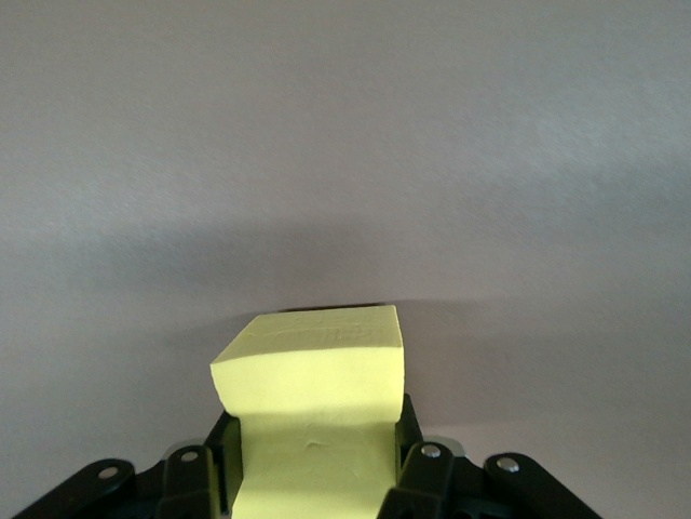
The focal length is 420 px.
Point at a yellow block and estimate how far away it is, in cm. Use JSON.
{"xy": [310, 381], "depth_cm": 13.2}
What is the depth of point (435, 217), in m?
0.19
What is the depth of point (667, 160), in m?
0.18
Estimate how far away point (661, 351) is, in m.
0.19
